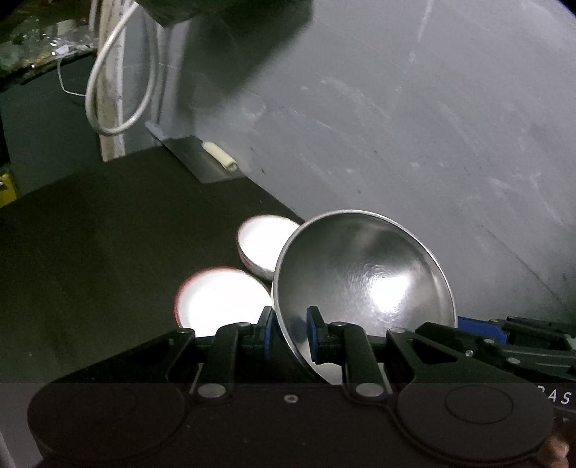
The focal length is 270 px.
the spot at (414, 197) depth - 0.271 m
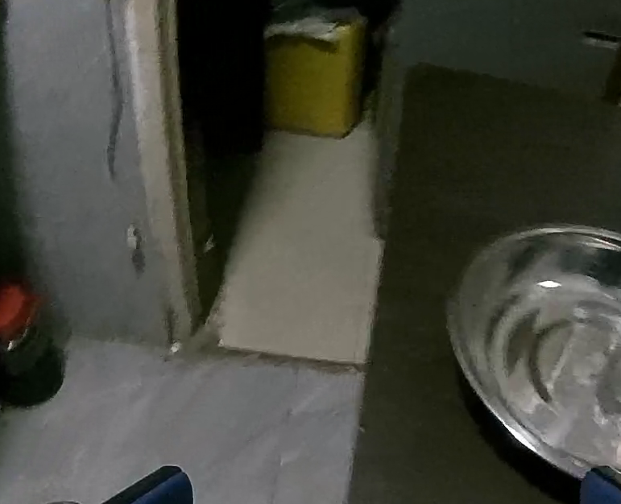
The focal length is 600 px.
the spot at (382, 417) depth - 0.258 m
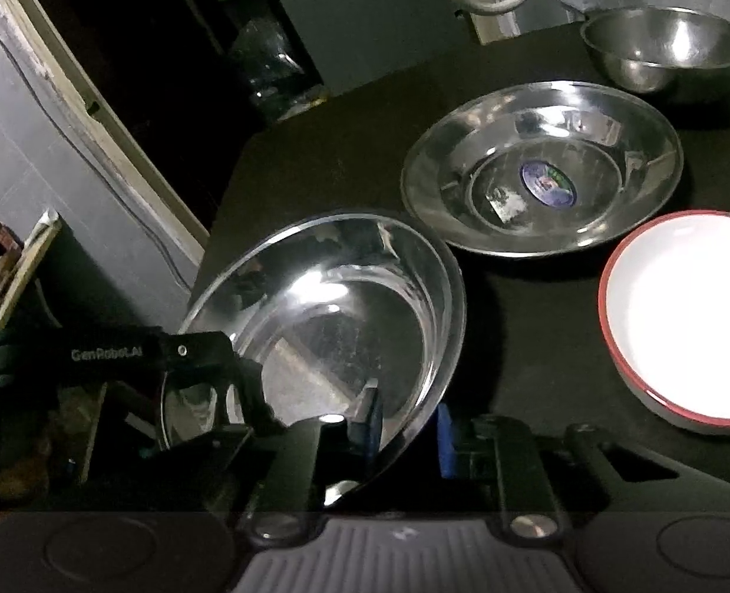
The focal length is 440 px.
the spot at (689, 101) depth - 0.190 m
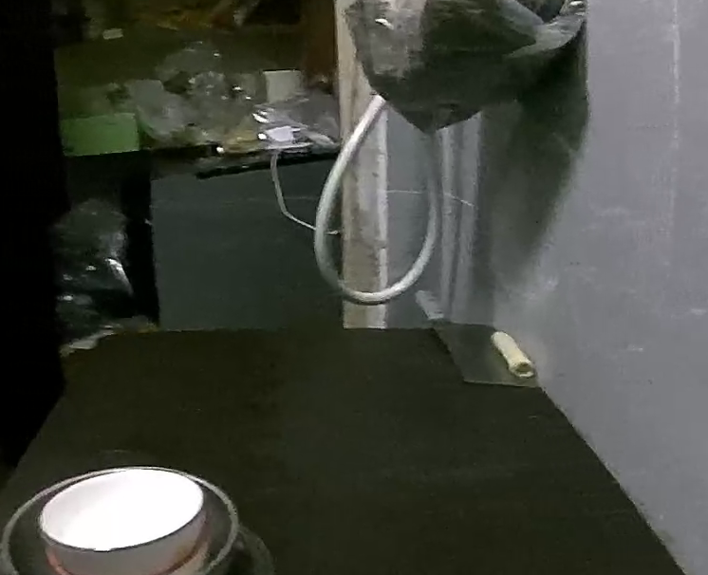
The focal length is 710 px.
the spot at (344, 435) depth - 0.590 m
